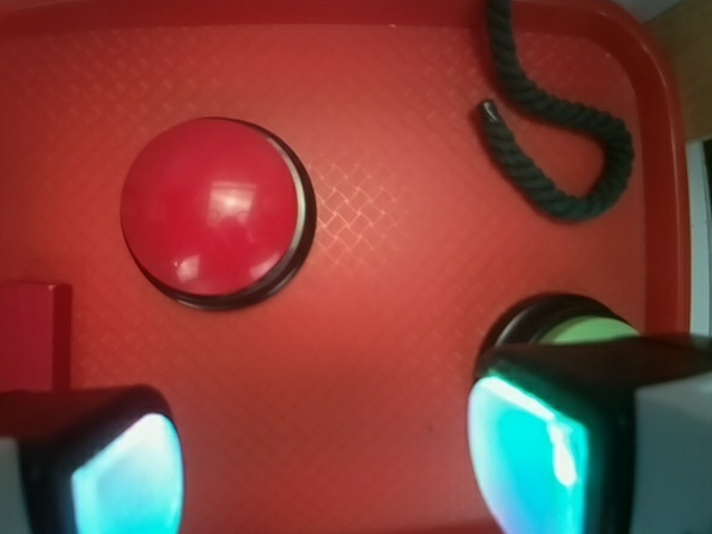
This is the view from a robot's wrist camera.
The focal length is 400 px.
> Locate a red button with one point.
(212, 211)
